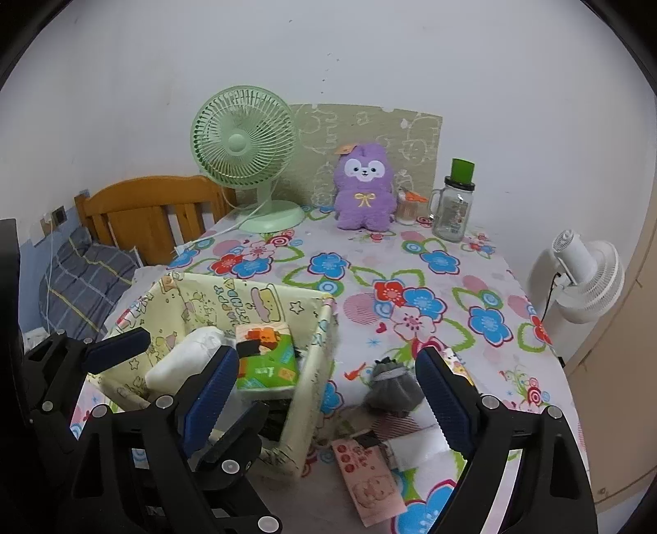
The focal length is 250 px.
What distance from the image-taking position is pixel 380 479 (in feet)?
0.55

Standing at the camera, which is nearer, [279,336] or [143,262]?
[279,336]

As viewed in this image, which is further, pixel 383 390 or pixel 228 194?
pixel 228 194

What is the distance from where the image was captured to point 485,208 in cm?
60.4

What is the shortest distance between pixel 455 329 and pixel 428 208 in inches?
16.22

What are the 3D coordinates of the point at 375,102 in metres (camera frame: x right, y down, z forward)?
(0.121, -0.444, 0.504)

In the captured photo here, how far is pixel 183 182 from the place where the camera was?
656 millimetres

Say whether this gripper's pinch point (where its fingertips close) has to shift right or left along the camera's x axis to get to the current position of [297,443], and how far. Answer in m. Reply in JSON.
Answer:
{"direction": "left", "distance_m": 0.019}

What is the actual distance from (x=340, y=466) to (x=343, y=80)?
72.7 centimetres

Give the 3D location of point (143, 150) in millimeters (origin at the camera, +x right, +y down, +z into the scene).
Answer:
(-649, -465, 629)

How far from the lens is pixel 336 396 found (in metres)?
0.25

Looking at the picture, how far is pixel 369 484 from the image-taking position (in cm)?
16.4

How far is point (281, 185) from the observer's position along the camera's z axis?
2.221 feet

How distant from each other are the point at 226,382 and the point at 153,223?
3.073 ft

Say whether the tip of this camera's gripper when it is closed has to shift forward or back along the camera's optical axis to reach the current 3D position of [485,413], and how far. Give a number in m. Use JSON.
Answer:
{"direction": "back", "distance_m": 0.067}

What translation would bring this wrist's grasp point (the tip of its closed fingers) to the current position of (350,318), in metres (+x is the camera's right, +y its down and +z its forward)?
(0.032, 0.015, 0.215)

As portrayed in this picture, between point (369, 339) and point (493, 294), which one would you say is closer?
point (369, 339)

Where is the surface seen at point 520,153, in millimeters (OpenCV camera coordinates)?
(543, -357, 482)

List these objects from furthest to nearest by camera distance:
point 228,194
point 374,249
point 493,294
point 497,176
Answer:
point 228,194, point 497,176, point 374,249, point 493,294

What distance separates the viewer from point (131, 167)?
671 mm

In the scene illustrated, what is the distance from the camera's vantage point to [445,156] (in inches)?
21.71

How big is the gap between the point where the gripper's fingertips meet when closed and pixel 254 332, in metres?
0.12

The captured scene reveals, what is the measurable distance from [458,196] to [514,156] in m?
0.29

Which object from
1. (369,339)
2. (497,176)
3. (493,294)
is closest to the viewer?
(369,339)

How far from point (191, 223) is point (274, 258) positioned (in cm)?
47.3

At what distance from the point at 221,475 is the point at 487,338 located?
360 millimetres

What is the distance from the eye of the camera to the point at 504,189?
55.6 cm
